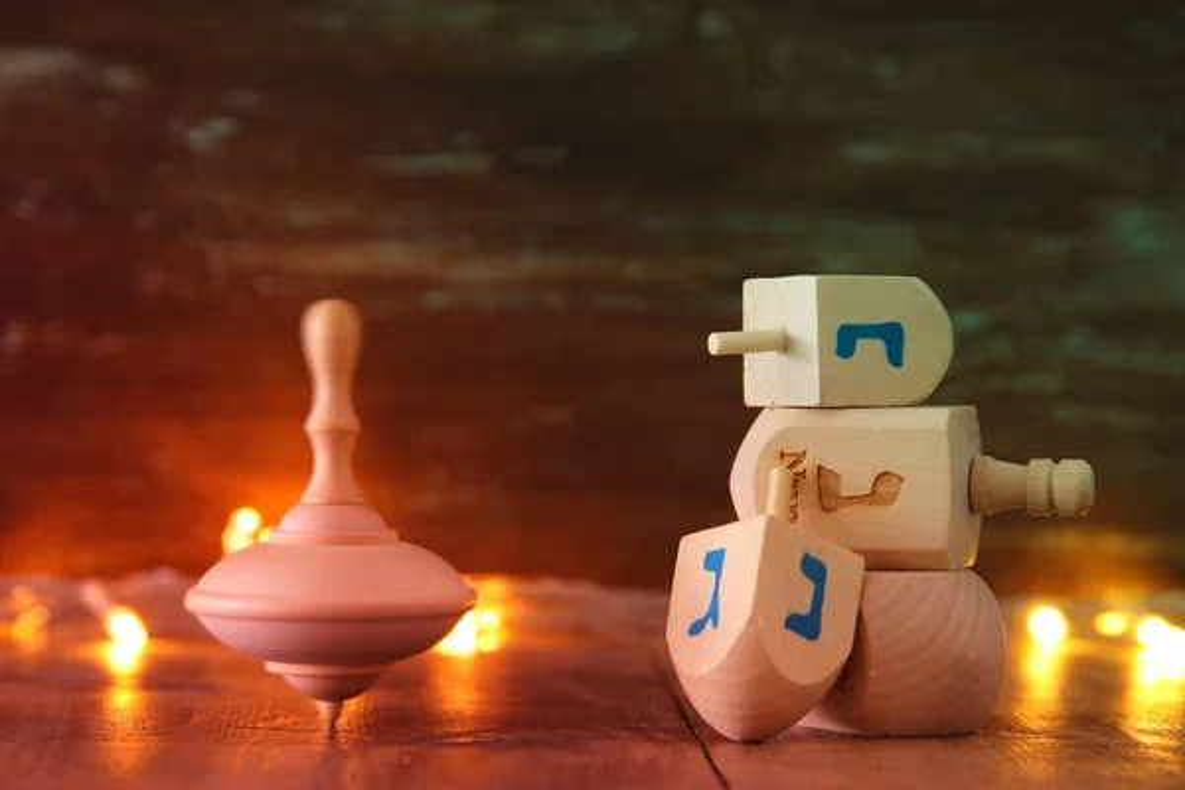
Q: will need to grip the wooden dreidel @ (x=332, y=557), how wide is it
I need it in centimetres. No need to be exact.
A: approx. 5 cm
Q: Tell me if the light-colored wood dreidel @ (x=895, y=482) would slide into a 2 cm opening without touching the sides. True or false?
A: false
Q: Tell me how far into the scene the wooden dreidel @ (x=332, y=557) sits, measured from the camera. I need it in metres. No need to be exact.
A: approx. 0.39 m
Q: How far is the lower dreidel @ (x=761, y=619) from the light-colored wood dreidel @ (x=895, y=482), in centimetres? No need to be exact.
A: approx. 4 cm
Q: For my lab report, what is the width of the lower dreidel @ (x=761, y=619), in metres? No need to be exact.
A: approx. 0.03 m
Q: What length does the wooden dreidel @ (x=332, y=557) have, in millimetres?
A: approx. 72 mm
